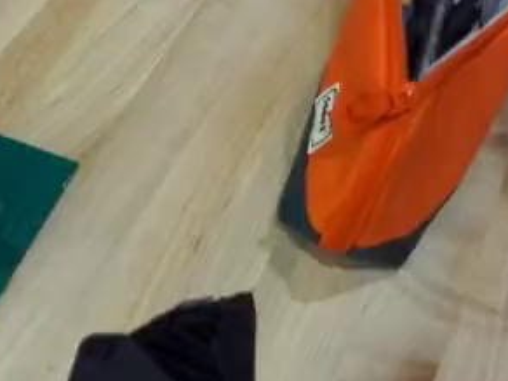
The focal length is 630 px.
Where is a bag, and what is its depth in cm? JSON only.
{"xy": [404, 134], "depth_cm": 28.8}
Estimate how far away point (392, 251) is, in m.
0.344
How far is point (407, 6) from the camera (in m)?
0.384
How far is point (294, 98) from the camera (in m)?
0.403
